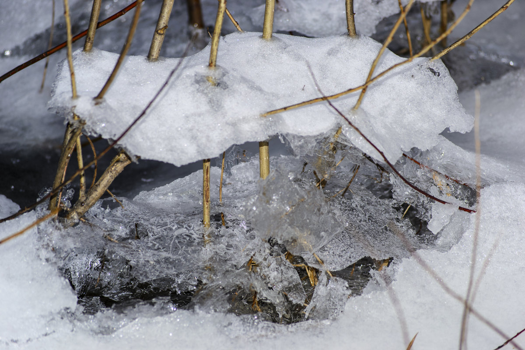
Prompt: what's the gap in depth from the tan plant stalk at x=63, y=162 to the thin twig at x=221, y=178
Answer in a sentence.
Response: The camera's distance to the thin twig at x=221, y=178 is greater than its distance to the tan plant stalk at x=63, y=162 by 12.7 cm.

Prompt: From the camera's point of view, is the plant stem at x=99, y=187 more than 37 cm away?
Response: yes

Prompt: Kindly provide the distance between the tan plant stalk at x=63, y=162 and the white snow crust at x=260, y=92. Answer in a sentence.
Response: Between the tan plant stalk at x=63, y=162 and the white snow crust at x=260, y=92, the distance is 21.2 cm.

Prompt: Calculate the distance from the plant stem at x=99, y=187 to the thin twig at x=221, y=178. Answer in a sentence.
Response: The thin twig at x=221, y=178 lies at a distance from the plant stem at x=99, y=187 of about 16.1 cm.

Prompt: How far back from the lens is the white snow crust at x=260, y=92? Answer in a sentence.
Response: The distance between the lens and the white snow crust at x=260, y=92 is 54.2 cm.

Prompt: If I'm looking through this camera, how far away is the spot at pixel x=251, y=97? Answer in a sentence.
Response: From the look of it, the spot at pixel x=251, y=97 is 53.2 cm from the camera.

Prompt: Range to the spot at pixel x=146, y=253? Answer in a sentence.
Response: The spot at pixel x=146, y=253 is at a depth of 57.1 cm.

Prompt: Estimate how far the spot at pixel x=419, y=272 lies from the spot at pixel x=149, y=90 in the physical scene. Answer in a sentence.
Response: Measured point to point, the spot at pixel x=149, y=90 and the spot at pixel x=419, y=272 are 35.2 cm apart.

